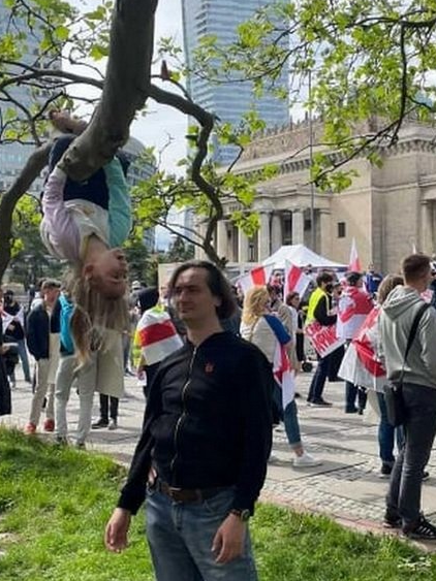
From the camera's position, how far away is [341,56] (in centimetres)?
946

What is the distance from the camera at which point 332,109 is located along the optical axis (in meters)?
9.51

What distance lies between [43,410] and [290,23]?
7.99 metres

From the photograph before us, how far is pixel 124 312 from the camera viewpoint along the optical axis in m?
2.79

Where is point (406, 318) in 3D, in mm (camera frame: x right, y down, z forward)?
(1546, 228, 6432)

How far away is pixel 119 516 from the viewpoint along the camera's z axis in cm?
358

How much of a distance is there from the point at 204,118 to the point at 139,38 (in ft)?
3.27

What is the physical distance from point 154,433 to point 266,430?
0.52 metres

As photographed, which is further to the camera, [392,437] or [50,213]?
[392,437]

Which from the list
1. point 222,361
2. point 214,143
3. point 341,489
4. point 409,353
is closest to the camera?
point 222,361

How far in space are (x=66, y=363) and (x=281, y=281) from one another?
13152 millimetres

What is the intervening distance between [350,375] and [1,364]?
4403 mm

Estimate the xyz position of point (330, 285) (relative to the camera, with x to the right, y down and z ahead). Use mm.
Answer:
(2545, -118, 17844)

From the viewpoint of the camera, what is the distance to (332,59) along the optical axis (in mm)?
9467

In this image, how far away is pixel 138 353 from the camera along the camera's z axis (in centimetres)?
936

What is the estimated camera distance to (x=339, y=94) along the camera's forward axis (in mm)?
9668

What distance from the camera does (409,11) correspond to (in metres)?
9.94

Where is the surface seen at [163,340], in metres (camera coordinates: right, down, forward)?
(-0.60, 0.55, 8.77)

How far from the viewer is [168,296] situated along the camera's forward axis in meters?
3.35

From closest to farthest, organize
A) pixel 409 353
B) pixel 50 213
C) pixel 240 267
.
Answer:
pixel 50 213
pixel 409 353
pixel 240 267

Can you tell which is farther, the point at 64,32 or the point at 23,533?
the point at 23,533

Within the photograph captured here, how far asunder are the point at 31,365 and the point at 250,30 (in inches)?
777

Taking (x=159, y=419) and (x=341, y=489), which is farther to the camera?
(x=341, y=489)
